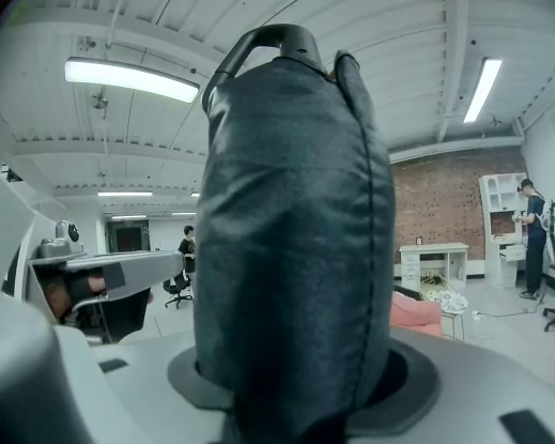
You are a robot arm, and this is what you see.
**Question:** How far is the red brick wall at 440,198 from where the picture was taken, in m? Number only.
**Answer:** 2.08

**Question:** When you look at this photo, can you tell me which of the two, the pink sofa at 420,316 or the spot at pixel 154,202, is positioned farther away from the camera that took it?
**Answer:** spot at pixel 154,202

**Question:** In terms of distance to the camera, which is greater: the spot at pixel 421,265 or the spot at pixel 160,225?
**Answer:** spot at pixel 160,225

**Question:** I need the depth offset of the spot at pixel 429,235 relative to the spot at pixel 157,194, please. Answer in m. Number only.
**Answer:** -1.47

